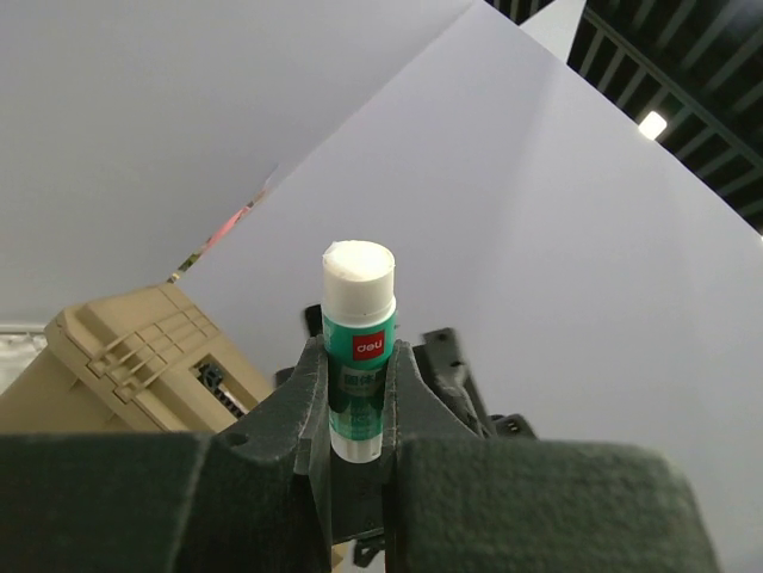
**Question:** How wide does the hand have to open to take the glue stick near (359, 307) in inches?
**Answer:** Around 0.7 inches.

